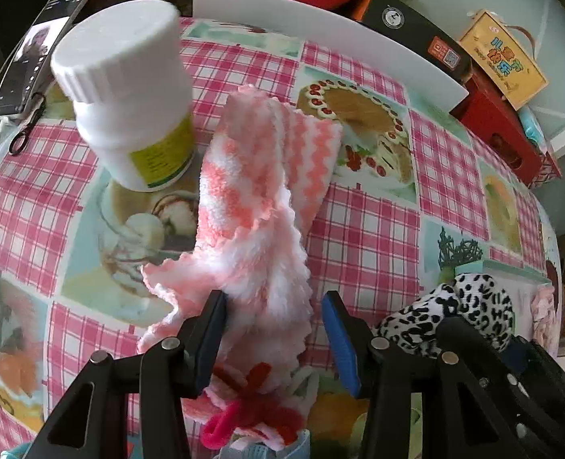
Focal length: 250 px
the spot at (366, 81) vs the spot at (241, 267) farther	The spot at (366, 81).
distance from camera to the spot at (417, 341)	10.3cm.
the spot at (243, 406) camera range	9.2cm.
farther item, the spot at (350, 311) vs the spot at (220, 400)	The spot at (350, 311).
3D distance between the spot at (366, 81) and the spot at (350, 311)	22.2cm.
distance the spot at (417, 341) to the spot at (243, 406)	9.2cm.
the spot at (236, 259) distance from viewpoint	11.0cm.
